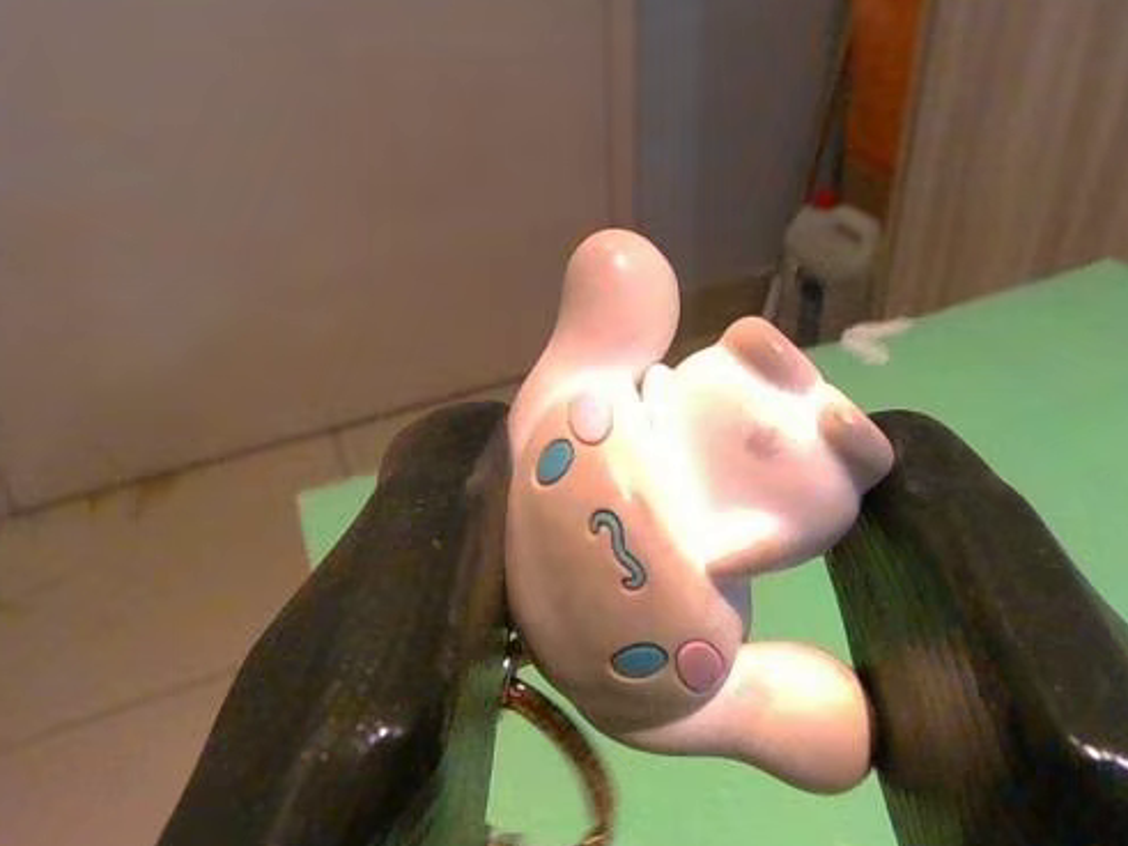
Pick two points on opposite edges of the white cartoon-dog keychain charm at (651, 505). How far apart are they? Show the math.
Actual size ≈ 2.9 cm
Edge pixels: (509, 495), (853, 521)
Apparent size = √((853 − 509)² + (521 − 495)²) = 345 px
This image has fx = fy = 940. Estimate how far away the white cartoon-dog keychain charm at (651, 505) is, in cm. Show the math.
Distance = focal length × actual size / apparent size = 940 × 2.9 / 345 = 7.9 cm
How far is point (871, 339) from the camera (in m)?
0.594
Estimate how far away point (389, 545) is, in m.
0.067
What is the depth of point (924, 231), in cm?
101.5
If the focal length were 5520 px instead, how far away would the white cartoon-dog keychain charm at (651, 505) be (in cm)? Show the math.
Distance = focal length × actual size / apparent size = 5520 × 2.9 / 345 = 46.4 cm
